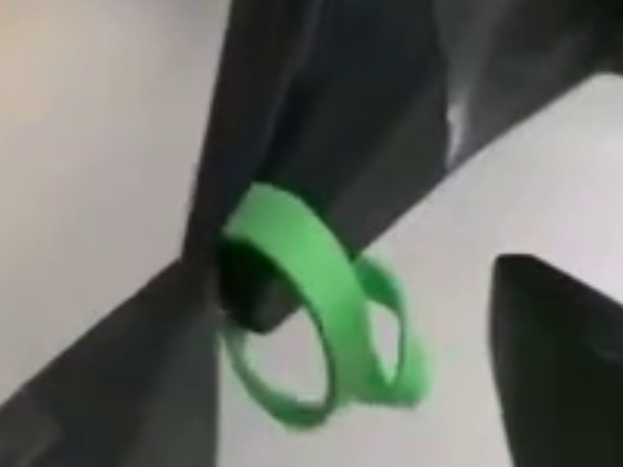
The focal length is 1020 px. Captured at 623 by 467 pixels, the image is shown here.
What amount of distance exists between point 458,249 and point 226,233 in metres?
0.300

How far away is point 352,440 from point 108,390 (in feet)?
0.828

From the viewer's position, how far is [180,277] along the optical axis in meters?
0.100

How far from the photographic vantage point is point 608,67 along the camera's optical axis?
0.496 feet

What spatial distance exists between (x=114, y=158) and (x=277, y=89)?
0.304 m

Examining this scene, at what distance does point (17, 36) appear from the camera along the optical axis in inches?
18.81

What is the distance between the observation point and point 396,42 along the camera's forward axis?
0.394 ft

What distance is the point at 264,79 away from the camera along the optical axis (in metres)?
0.122

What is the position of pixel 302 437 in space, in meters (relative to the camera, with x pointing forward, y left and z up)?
(0.318, 0.003, -0.061)

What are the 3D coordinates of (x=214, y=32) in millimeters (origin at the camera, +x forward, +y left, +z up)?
(515, 50, 103)

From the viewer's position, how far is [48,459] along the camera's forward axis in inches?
2.55

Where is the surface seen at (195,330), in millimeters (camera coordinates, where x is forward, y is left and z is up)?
(93, 11, -9)

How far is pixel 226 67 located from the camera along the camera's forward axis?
4.91 inches

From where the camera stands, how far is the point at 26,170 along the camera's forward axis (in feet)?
1.303

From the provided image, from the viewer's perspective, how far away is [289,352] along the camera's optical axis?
0.347m

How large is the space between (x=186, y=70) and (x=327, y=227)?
1.233ft
